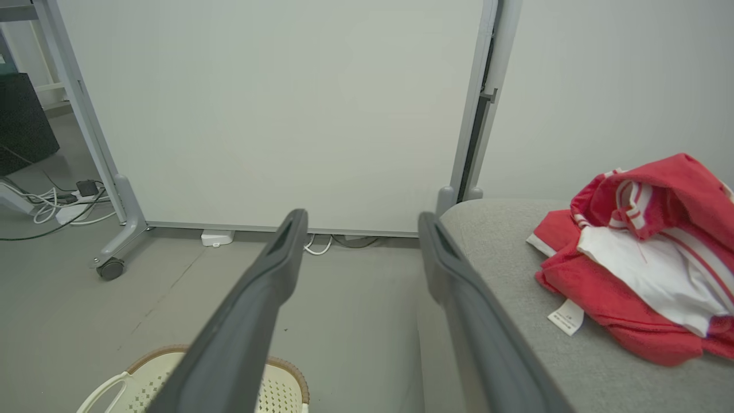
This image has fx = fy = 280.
[request] Is the spot at pixel 227,186 nearer the camera than the spot at pixel 434,326 is? (yes/no)
[reply] No
[request] From this vantage point, how far off is the spot at pixel 162,180? Round it. Tell me briefly.
[reply] Approximately 80 centimeters.
[request] Is the camera more than 30 centimeters away from the spot at pixel 122,156? (yes/no)
[reply] Yes
[request] depth of the spot at pixel 588,101
Round it. Answer in a sentence.
[reply] The depth is 64 centimeters.
